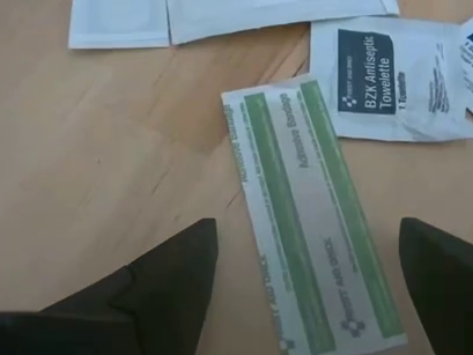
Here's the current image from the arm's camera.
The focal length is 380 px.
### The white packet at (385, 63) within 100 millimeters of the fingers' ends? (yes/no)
yes

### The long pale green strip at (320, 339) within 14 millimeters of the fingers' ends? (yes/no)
no

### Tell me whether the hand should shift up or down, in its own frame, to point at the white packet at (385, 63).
up

